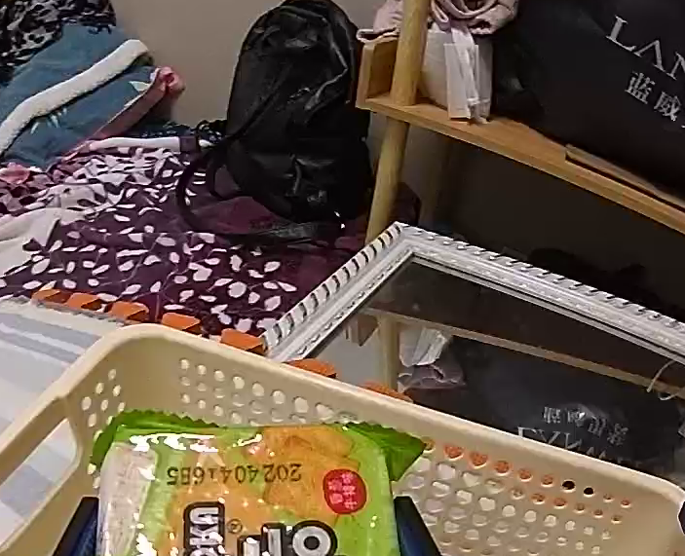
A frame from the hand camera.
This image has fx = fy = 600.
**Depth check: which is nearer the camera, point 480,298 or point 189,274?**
point 480,298

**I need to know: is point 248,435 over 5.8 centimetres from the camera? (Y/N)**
Y

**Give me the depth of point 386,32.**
68.3 centimetres

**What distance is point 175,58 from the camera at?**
109.8 centimetres

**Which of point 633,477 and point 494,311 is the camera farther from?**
point 494,311

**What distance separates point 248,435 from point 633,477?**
19.3 centimetres

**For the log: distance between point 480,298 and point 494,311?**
2.4 centimetres

